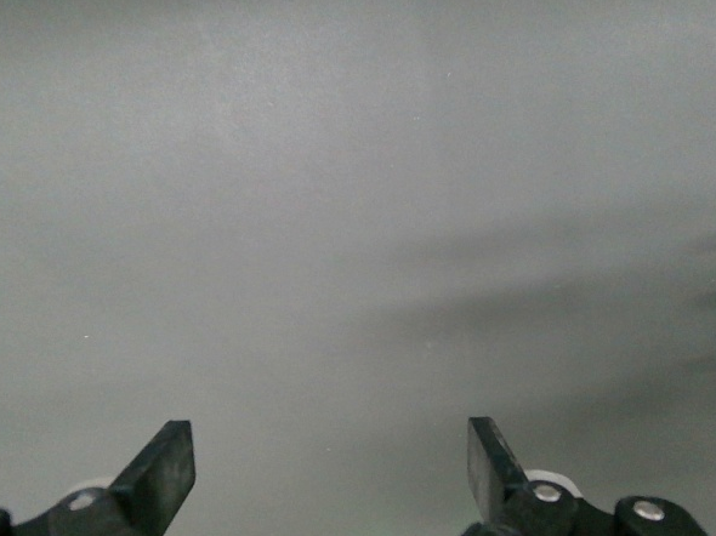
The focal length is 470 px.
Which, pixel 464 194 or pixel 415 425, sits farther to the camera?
pixel 415 425

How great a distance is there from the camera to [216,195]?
1.643 feet

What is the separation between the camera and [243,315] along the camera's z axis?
1.755 ft

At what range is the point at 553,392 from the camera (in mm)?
551

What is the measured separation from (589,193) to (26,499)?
0.78m

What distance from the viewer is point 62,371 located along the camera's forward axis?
0.56 metres

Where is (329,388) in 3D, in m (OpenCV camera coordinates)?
(-0.034, 0.143, 0.556)

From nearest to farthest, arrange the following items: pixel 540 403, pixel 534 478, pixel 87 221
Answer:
pixel 534 478 → pixel 87 221 → pixel 540 403

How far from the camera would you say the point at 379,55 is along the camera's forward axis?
46.3 cm

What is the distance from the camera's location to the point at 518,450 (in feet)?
1.88

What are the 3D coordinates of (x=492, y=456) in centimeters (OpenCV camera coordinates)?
(3.6, 5.0, 12.4)

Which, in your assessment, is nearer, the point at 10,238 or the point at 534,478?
the point at 534,478

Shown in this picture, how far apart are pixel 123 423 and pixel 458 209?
0.47 meters

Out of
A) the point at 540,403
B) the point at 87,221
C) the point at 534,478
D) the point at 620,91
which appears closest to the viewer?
the point at 534,478

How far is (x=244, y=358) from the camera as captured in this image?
54.8cm

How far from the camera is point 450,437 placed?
22.40 inches

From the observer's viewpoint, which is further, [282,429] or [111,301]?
[282,429]

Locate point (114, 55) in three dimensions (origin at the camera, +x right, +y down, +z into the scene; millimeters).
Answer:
(-242, -212, 467)

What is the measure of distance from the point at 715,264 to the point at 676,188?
100mm

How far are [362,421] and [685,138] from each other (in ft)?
1.53

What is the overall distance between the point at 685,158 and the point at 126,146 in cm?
58.0

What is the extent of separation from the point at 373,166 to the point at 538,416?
13.97 inches

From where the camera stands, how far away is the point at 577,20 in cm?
45.1
